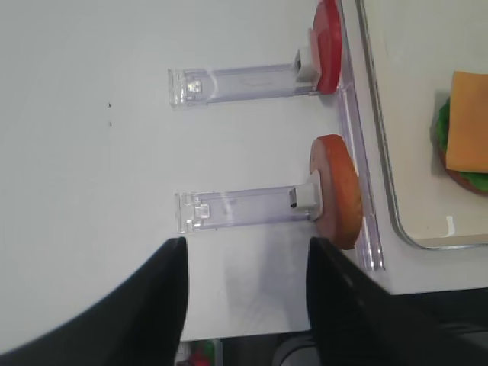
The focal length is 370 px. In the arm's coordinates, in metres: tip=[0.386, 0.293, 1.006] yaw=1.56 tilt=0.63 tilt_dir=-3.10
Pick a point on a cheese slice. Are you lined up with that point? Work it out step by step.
Cheese slice: at (467, 155)
Spot straight below the gripper: (253, 259)
Gap right in the image ≈ 0.182 m
Gap up in the image ≈ 0.084 m
Image right, in the arm's axes = (cos(yaw), sin(yaw)) = (cos(1.56), sin(1.56)) = (0.011, 1.000)
Image up, in the arm's axes = (-sin(yaw), cos(yaw)) = (-1.000, 0.011)
Move = gap right × image right + gap up × image up = 0.182 × (0.011, 1.000) + 0.084 × (-1.000, 0.011) = (-0.082, 0.183) m
Target = tip + move = (0.386, 0.293) + (-0.082, 0.183) = (0.304, 0.476) m
Distance to move = √((-0.082)² + 0.183²) = 0.201 m
Lined up (within 0.02 m)? 0.201 ≥ 0.02, so no
